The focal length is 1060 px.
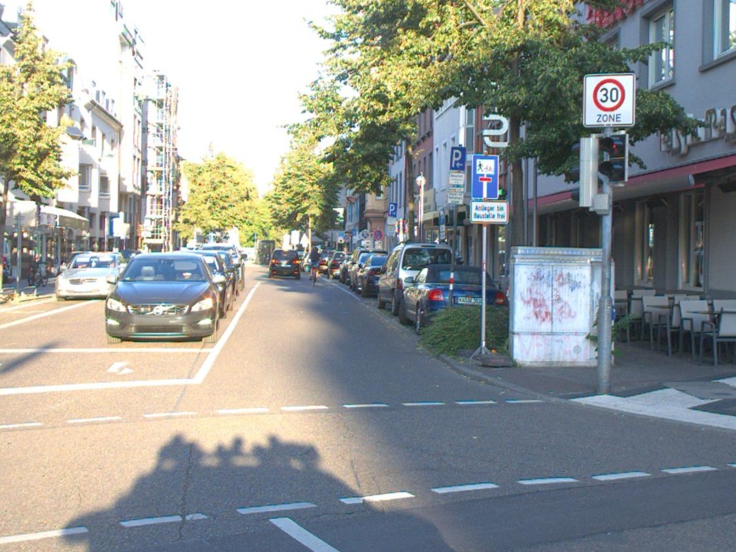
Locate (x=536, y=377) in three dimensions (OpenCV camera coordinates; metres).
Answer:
(2.14, 1.23, 13.54)

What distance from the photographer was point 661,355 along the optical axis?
1602 cm

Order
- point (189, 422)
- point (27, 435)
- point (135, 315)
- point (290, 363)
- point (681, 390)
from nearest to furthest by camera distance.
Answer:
1. point (27, 435)
2. point (189, 422)
3. point (681, 390)
4. point (290, 363)
5. point (135, 315)

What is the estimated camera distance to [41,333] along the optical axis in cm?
1885

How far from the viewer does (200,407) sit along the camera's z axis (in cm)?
1017

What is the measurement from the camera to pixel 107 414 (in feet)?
31.7

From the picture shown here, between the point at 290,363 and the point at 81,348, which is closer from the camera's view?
the point at 290,363

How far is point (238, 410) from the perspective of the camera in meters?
10.1

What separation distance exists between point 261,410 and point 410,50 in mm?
9534

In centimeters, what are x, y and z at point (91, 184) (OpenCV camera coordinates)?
(-1720, -544, 6563)

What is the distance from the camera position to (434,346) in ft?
57.1

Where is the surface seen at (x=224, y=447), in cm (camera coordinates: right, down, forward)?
(-111, 126, 821)

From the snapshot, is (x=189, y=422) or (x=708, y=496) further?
(x=189, y=422)

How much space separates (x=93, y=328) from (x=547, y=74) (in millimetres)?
9806

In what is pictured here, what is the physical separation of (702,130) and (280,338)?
767cm

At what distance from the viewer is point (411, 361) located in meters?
15.1

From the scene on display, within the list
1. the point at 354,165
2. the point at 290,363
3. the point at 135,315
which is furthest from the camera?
the point at 354,165

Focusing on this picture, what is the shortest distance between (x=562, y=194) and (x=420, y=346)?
24.5ft

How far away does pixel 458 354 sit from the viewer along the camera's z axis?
15938 mm

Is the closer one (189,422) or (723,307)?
(189,422)

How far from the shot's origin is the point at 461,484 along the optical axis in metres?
7.03

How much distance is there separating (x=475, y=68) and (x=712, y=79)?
14.2 ft

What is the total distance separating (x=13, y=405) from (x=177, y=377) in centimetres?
253
